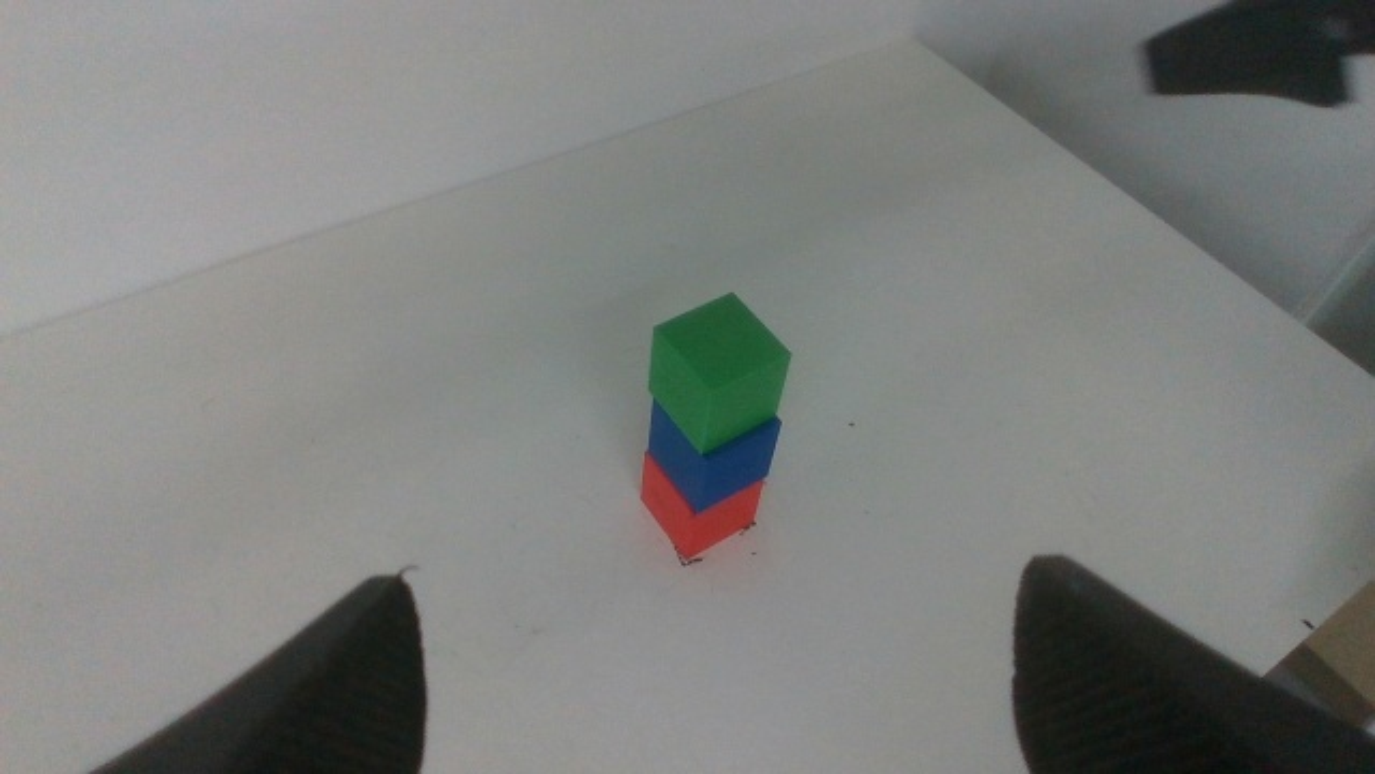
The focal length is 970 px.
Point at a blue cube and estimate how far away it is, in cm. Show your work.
Location: (714, 474)
Edge pixels: (652, 455), (767, 469)
Apparent size = √((767 − 652)² + (469 − 455)²) = 116 px
Real size ≈ 6.4 cm
Distance from the camera = focal length × real size / apparent size = 970 × 6.4 / 116 = 53.5 cm
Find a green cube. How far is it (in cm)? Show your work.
Location: (718, 357)
Edge pixels: (687, 312), (751, 429)
Apparent size = √((751 − 687)² + (429 − 312)²) = 133 px
Real size ≈ 6.8 cm
Distance from the camera = focal length × real size / apparent size = 970 × 6.8 / 133 = 49.6 cm
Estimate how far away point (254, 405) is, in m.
0.62
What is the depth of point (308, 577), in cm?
54.5
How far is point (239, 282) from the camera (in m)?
0.69
